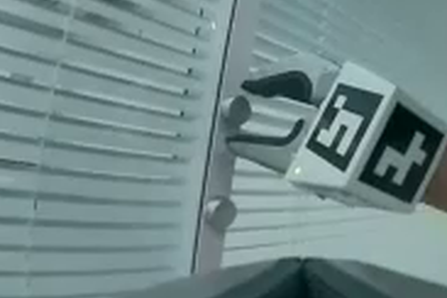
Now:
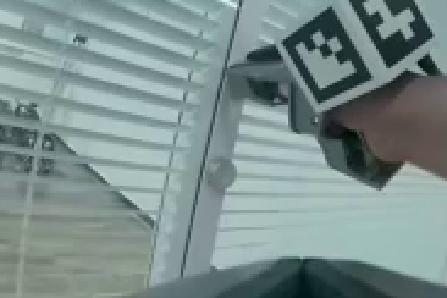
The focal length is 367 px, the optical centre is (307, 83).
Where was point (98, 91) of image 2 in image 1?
[91, 132]
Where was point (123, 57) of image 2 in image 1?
[113, 97]
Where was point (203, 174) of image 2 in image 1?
[202, 213]
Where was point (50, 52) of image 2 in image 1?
[40, 95]
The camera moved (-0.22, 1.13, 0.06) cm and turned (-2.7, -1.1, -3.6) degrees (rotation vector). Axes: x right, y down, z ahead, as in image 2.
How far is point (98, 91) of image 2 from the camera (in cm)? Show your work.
Same point in image 1: (91, 132)
Lens distortion: too large to triangulate
Depth by eye ≈ 29.7 cm
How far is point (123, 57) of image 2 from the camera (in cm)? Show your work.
Same point in image 1: (113, 97)
Lens distortion: too large to triangulate
Depth by eye ≈ 31.0 cm
